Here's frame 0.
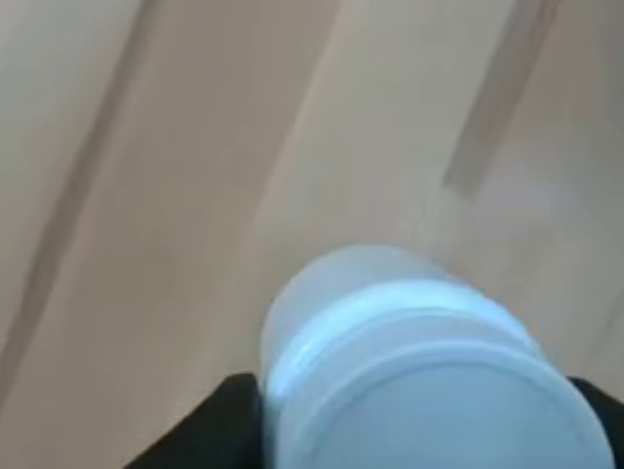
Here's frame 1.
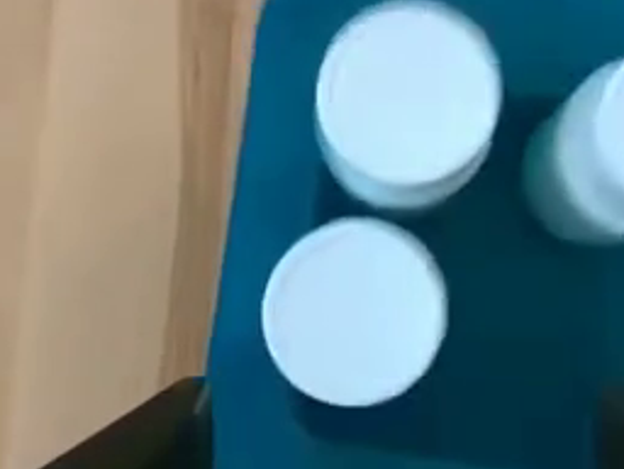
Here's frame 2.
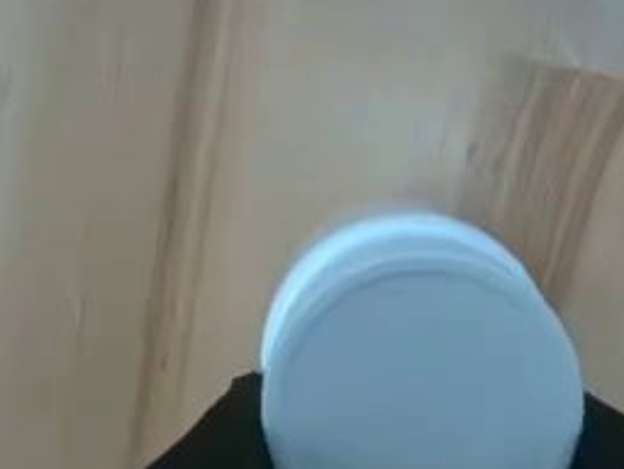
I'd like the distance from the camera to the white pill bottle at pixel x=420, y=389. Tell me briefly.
Looks like 3.3 inches.

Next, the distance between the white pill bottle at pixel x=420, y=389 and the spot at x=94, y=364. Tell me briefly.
Close to 4.2 inches.

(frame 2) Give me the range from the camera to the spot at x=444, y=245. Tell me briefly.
About 3.3 inches from the camera.

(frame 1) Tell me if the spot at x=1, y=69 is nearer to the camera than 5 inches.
No.

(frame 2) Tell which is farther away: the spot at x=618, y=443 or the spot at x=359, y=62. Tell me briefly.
The spot at x=359, y=62, by depth.

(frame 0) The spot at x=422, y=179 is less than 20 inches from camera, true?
Yes.

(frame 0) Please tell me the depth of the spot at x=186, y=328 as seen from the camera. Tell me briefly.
9.8 inches.

